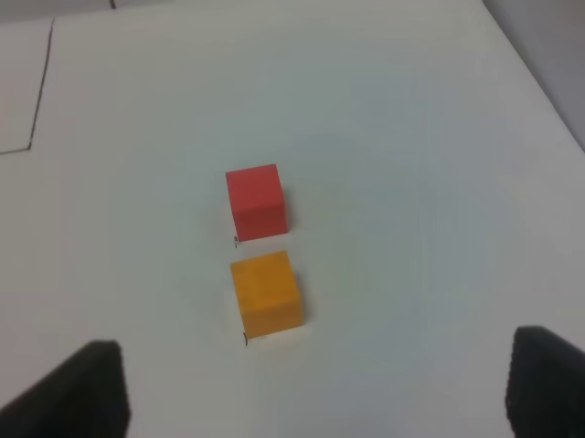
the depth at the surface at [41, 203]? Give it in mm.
about 487 mm
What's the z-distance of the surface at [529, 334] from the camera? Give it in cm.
about 11.0 cm
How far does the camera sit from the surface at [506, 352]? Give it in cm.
about 38.4 cm
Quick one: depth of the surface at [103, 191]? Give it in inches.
about 19.4 in
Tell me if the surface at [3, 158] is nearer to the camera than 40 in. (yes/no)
yes
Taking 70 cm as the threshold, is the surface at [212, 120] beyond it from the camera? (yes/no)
no
